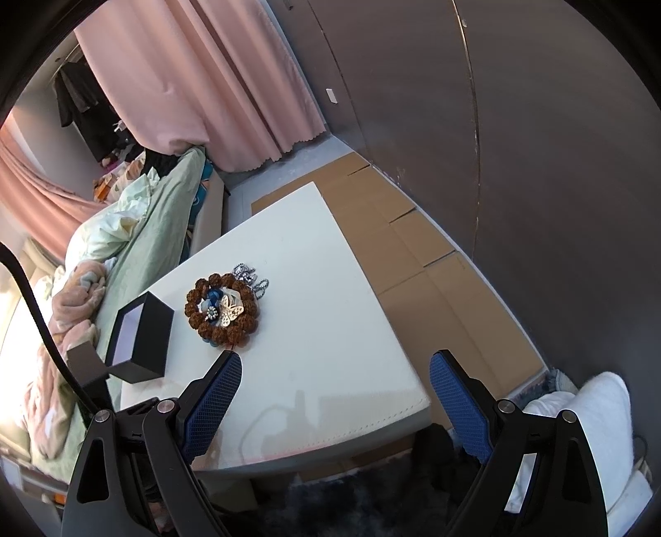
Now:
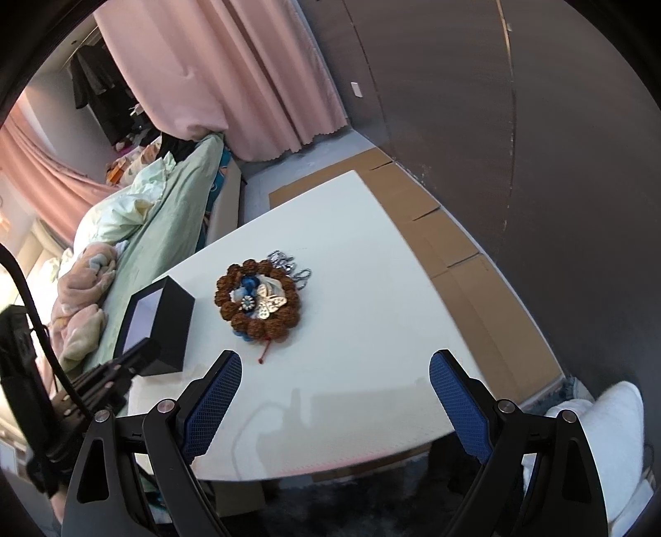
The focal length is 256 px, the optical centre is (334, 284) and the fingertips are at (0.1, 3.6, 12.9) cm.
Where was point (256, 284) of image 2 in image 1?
[220, 296]
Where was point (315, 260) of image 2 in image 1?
[275, 270]
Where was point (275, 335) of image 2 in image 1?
[235, 340]
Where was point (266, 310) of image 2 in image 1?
[228, 318]
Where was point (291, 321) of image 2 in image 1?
[249, 327]
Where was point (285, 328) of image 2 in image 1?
[245, 334]
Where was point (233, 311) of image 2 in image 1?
[199, 321]
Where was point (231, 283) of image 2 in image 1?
[199, 296]
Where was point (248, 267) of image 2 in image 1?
[213, 280]
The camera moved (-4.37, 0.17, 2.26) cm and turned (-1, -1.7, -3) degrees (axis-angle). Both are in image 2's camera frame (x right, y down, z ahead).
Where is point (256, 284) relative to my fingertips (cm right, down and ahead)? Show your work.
In image 1: (220, 296)
Lens distortion: too large to triangulate
Estimated depth ≈ 25.8 cm
Right of the camera ≈ -8.1 cm
Down from the camera ≈ 0.1 cm
Offset = (right, down, depth) − fingertips = (-8.1, 0.1, 25.8) − (0.1, 3.6, 12.9) = (-8.2, -3.5, 12.9) cm
Between the fingers? no
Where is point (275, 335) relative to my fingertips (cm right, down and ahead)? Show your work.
In image 1: (235, 340)
Lens distortion: too large to triangulate
Estimated depth ≈ 23.0 cm
Right of the camera ≈ -5.5 cm
Down from the camera ≈ 4.7 cm
Offset = (right, down, depth) − fingertips = (-5.5, 4.7, 23.0) − (0.1, 3.6, 12.9) = (-5.6, 1.1, 10.1) cm
Between the fingers? no
